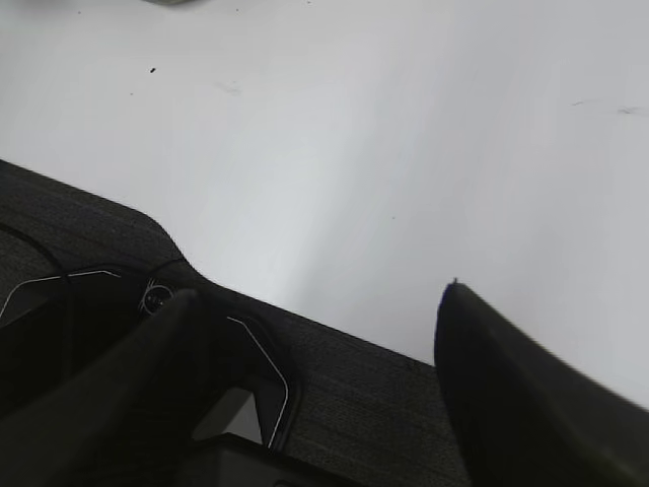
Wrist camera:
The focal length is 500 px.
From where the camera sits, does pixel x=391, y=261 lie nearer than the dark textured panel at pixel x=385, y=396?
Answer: yes
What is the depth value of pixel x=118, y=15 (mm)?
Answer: 306 millimetres
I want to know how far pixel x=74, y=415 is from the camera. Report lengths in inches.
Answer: 2.8 inches
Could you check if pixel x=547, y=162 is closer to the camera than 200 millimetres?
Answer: no
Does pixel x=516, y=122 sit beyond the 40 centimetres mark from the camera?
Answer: no
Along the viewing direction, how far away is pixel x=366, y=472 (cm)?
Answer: 104.6 centimetres
